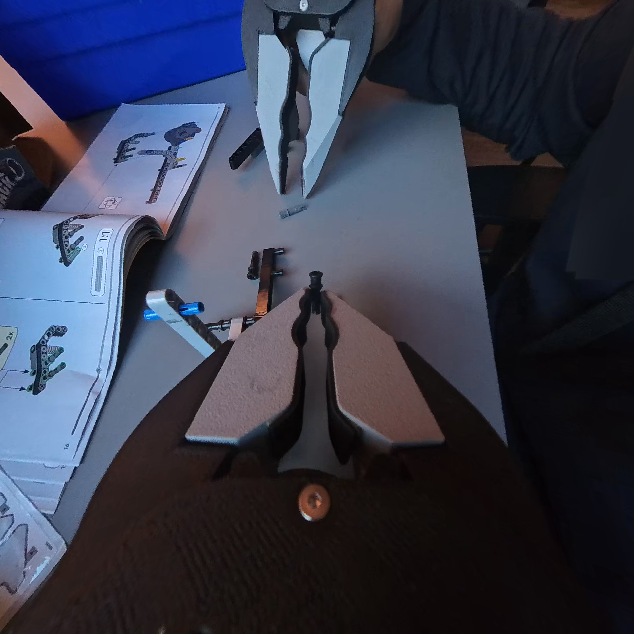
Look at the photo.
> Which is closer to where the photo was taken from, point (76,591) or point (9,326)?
Point (76,591).
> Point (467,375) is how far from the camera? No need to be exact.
17 centimetres.
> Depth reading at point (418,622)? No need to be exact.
4 centimetres.
